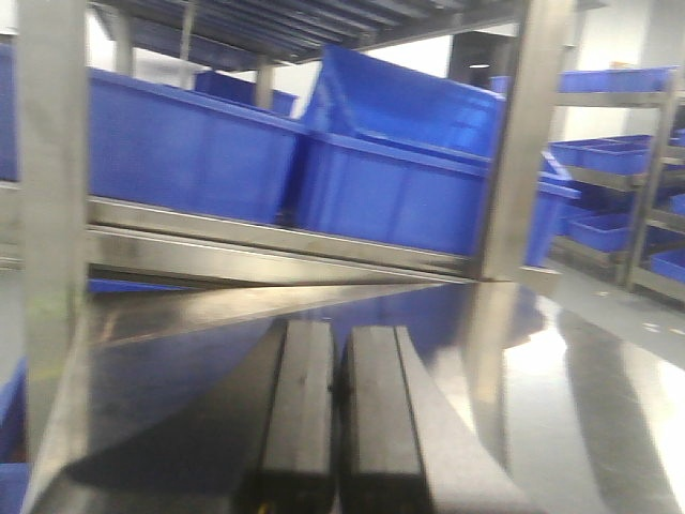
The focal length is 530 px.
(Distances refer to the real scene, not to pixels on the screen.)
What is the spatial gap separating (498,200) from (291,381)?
74.5cm

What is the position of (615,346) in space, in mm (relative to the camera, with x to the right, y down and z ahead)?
(334, 131, 618)

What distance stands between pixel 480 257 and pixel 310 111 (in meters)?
0.393

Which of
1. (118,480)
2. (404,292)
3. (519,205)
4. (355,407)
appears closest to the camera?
(118,480)

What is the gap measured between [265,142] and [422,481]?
2.423 ft

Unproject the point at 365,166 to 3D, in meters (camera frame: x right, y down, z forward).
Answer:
(0.054, -0.097, 0.764)

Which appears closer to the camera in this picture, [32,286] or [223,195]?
[32,286]

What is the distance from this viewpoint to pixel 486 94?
111.0cm

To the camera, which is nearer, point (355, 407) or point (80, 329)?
point (355, 407)

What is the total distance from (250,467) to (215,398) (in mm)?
20

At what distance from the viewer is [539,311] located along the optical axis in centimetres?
71.7

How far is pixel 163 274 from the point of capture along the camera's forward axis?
0.624 m

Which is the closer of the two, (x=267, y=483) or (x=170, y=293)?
(x=267, y=483)

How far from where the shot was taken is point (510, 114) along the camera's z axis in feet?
2.530

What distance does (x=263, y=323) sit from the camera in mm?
564

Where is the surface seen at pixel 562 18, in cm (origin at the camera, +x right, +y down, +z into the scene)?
(32.9, -30.0, 74.7)

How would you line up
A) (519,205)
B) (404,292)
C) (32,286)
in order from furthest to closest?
(519,205) → (404,292) → (32,286)

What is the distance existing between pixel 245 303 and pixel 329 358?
52.7 centimetres

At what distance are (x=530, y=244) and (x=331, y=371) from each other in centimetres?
87.6

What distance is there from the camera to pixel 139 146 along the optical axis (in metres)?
0.720

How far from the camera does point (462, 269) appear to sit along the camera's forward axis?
82.7 cm

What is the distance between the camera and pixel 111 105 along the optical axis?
698 mm

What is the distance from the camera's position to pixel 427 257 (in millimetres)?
806
